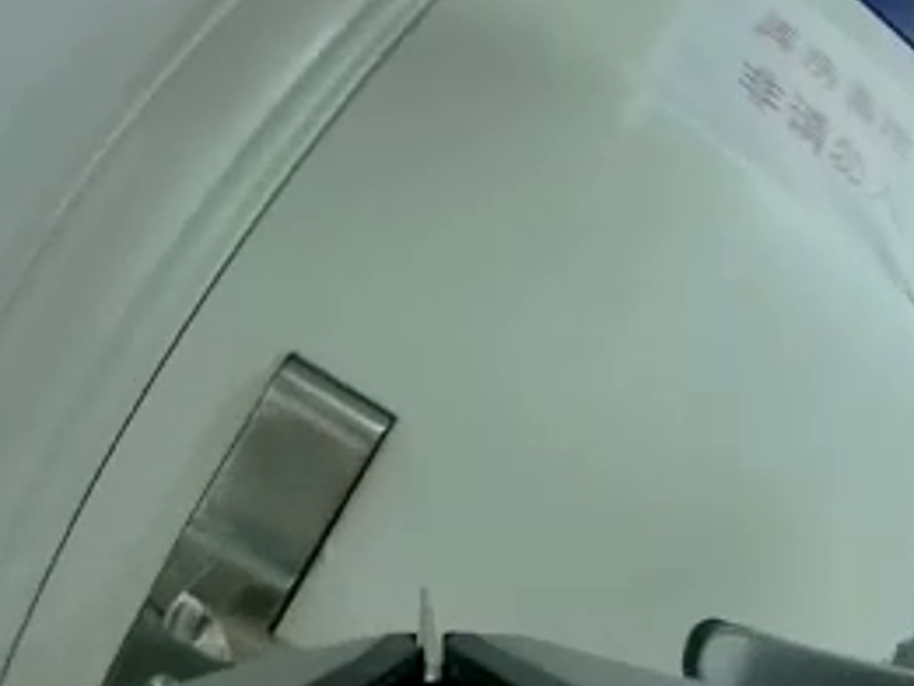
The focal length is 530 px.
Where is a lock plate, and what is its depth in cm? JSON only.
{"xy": [271, 509], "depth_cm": 27.0}
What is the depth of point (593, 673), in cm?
8.4
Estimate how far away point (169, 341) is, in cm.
28.1
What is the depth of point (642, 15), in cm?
33.5
